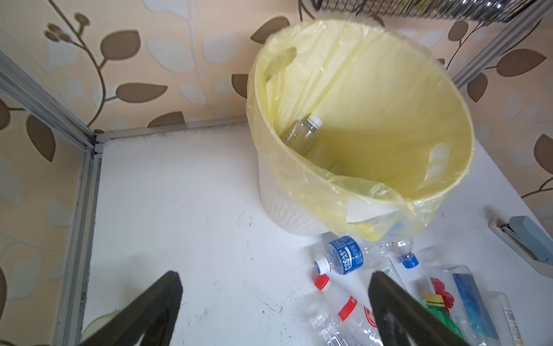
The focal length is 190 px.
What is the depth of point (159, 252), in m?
0.393
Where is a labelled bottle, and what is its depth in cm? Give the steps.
Location: (300, 139)
Opposite edges: (293, 125), (316, 140)
Apparent span = √((316 − 293)² + (140 − 125)²) = 27 px
Physical span ≈ 6.1 cm
Depth = focal length × physical span / apparent span = 190 × 6.1 / 27 = 42.9 cm
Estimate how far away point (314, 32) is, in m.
0.276
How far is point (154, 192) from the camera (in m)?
0.442
